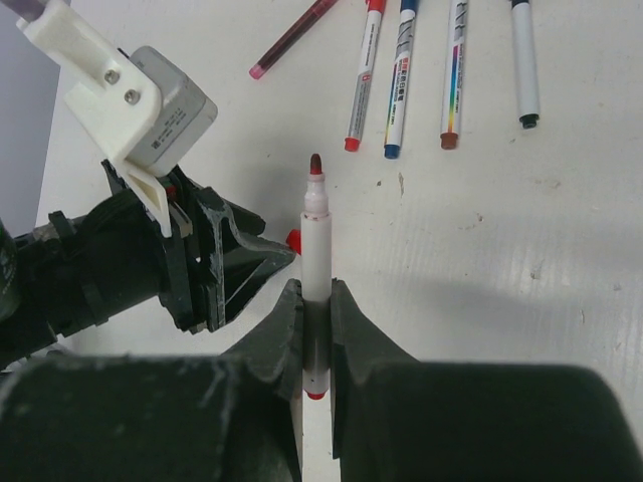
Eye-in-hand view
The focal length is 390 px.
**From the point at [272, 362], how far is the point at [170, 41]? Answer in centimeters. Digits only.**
47.2

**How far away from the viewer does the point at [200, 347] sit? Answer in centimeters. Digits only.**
36.0

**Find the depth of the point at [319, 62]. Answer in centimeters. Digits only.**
31.0

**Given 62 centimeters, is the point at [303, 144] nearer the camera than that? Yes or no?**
Yes.

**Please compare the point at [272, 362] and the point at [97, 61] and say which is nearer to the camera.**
point at [272, 362]

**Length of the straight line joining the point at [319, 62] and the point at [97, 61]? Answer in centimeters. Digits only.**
19.0

